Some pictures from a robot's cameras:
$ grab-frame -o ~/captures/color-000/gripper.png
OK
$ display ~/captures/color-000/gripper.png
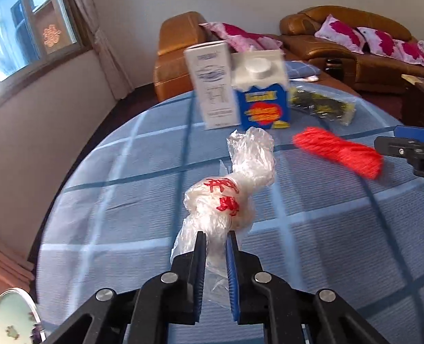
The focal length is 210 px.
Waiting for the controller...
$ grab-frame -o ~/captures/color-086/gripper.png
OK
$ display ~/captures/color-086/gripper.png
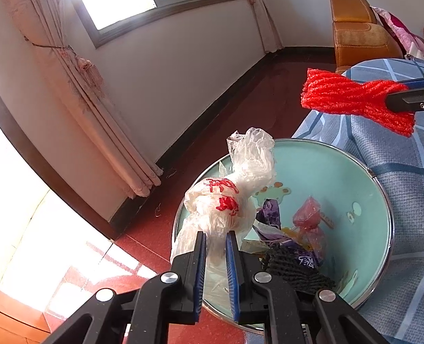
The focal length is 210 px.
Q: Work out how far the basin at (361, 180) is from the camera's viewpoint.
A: 0.186m
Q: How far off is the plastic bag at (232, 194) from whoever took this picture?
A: 0.127m
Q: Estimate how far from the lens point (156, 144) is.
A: 1.217m
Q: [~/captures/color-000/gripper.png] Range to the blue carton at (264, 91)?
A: 0.261m
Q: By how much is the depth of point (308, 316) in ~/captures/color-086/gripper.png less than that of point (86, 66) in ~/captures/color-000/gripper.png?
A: 1.588m
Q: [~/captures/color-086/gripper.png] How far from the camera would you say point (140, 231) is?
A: 1.051m
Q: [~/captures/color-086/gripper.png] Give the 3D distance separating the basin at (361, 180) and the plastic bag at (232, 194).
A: 0.161m
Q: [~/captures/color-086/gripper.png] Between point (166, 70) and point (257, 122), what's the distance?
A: 0.700m
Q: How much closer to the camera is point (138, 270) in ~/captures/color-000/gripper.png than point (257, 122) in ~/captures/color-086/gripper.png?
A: 1.233m
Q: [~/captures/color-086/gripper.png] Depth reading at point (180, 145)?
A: 1.360m
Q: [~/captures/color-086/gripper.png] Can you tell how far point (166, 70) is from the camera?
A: 1.165m
